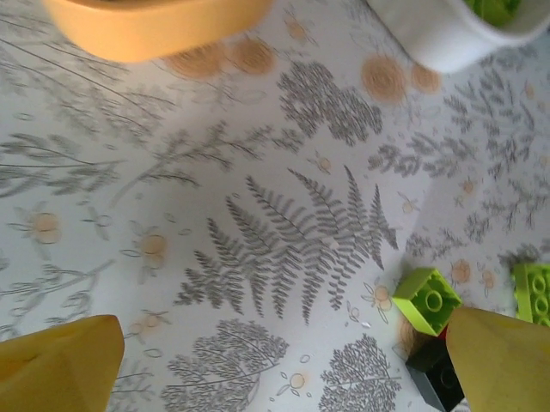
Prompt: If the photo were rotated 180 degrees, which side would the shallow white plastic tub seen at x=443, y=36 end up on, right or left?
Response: Left.

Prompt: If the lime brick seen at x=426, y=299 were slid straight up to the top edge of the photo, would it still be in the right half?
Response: Yes.

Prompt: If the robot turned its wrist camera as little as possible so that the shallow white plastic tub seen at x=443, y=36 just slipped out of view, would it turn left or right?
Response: Left.

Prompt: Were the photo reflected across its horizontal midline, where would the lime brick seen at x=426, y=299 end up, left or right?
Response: Right.

